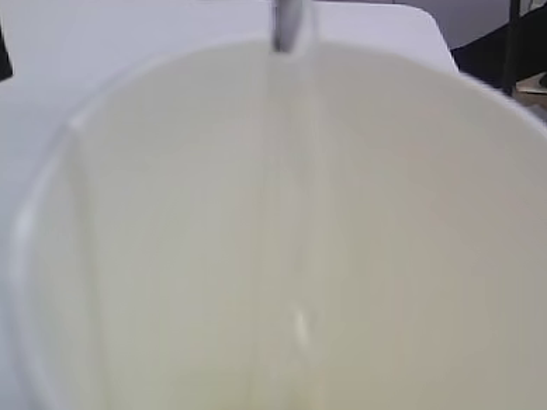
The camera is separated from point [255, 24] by 50.9 cm.
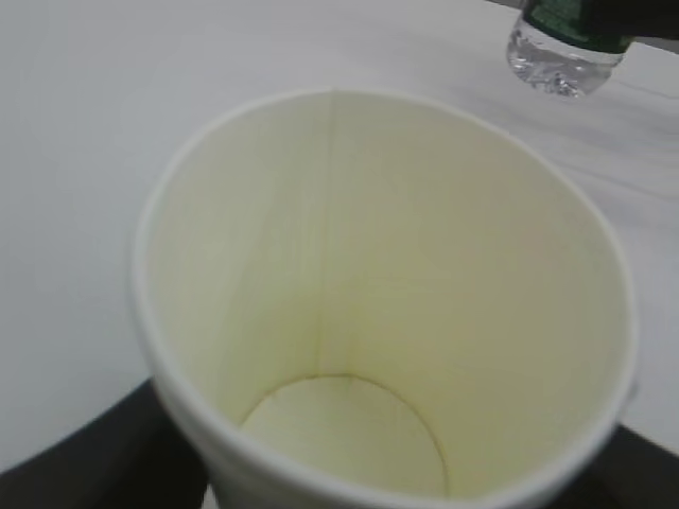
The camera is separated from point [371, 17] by 50.6 cm.
